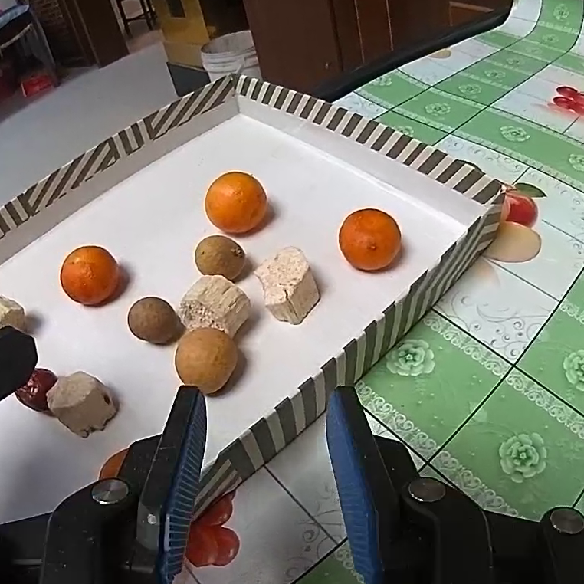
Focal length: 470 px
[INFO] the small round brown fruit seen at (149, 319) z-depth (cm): 21.4
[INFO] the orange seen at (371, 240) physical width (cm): 3.0
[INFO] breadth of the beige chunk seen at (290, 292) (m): 0.024
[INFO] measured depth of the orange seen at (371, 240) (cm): 21.7
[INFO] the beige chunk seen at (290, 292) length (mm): 34
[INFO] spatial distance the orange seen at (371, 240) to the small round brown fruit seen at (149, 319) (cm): 11.0
